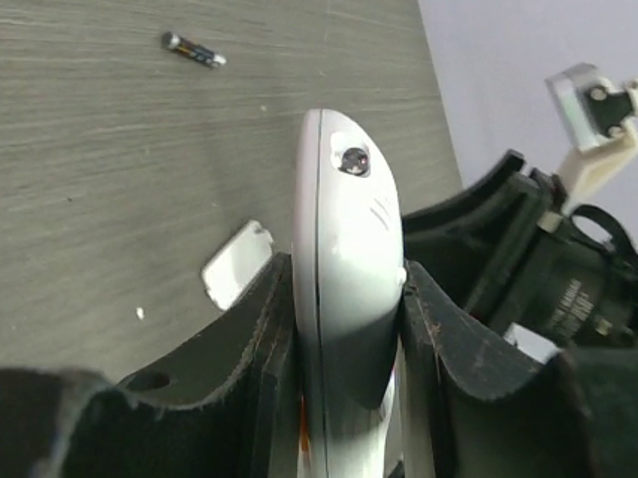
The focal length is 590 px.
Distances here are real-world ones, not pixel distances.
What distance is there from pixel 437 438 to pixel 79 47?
274 mm

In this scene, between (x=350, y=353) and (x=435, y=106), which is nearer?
(x=350, y=353)

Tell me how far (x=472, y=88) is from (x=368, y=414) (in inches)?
26.38

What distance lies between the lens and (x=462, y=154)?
738 mm

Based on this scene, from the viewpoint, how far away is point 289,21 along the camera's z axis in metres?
0.447

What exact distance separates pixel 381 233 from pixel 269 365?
0.028 m

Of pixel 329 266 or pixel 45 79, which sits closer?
pixel 329 266

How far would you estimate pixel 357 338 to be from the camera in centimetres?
10.4

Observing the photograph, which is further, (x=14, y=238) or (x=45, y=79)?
(x=45, y=79)

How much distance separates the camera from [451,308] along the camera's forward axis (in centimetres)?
10.6

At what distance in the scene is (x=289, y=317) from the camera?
0.114 metres

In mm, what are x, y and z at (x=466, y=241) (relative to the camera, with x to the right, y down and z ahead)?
(70, 1, 272)

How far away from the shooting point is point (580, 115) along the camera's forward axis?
0.840 ft

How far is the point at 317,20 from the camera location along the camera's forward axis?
1.588 feet

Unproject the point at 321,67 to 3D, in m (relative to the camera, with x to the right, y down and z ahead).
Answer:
(0.003, -0.142, 0.478)

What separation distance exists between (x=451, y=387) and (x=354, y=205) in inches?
1.54

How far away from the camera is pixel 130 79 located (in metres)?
0.310

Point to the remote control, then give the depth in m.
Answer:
[345,194], 0.099 m
